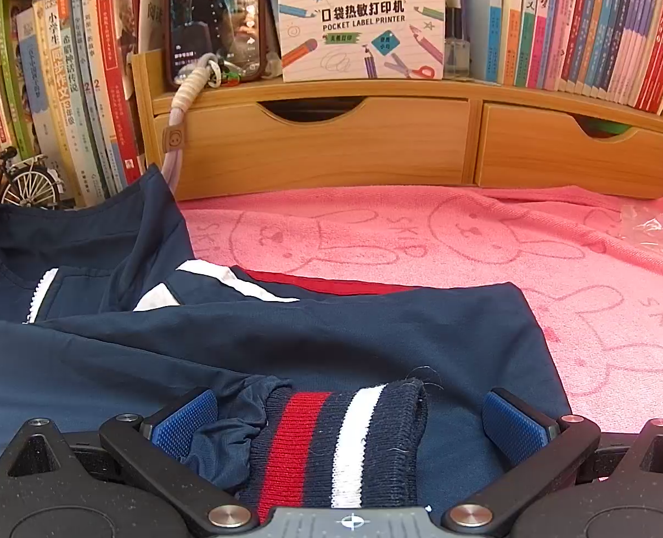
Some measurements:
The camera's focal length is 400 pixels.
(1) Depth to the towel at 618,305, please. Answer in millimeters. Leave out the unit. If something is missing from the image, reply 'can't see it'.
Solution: 192
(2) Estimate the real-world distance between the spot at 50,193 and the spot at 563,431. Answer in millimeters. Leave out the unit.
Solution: 378
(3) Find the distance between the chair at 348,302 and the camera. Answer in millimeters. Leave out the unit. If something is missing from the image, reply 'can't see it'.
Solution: can't see it
